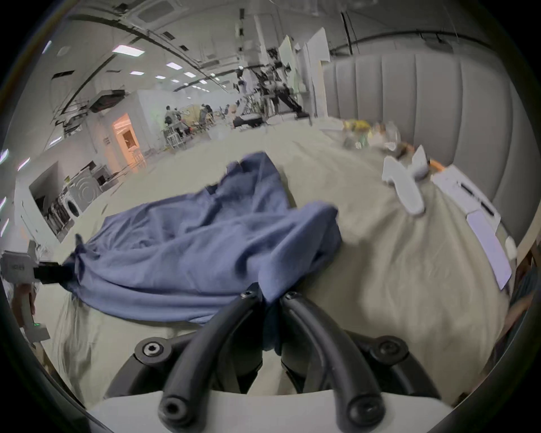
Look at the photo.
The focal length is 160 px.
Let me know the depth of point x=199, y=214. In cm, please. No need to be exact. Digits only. 27
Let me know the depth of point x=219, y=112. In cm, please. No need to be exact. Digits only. 516
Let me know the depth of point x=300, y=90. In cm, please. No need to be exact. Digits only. 267
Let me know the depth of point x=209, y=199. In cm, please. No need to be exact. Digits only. 28
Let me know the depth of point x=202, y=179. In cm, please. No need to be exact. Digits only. 40
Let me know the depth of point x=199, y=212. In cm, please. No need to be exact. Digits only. 27
